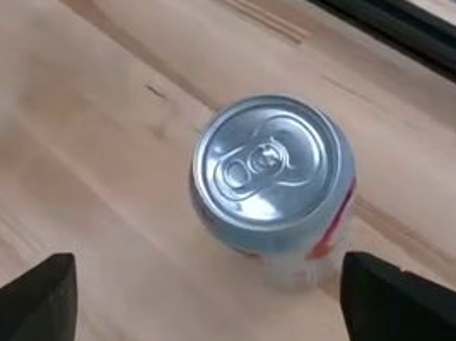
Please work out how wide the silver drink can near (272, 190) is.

Around 60 millimetres across.

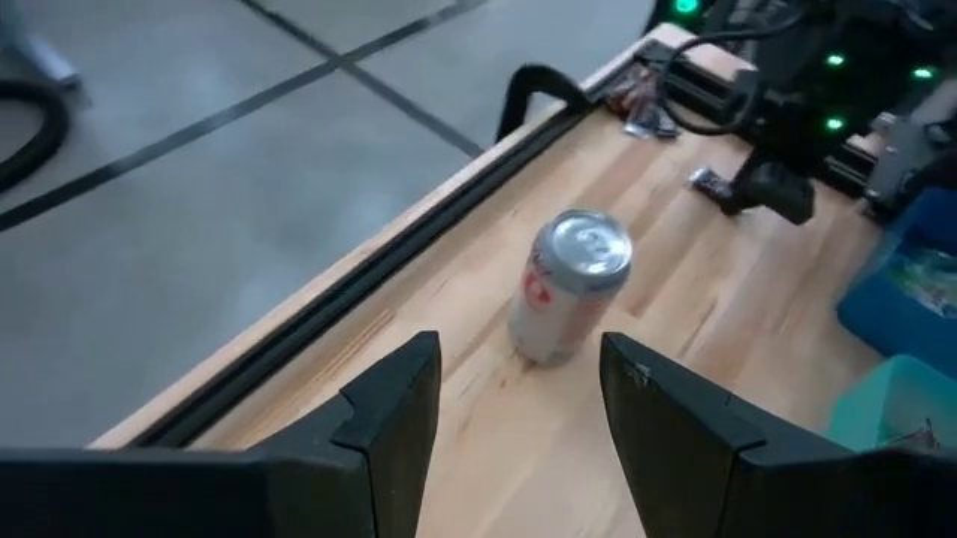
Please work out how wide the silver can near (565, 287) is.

Around 59 millimetres across.

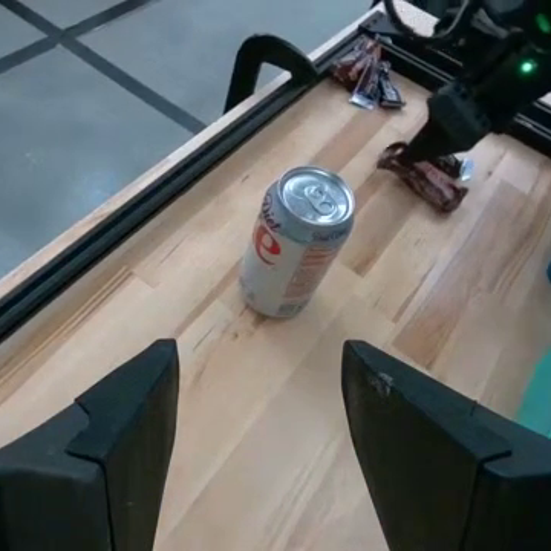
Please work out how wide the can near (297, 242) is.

Around 61 millimetres across.

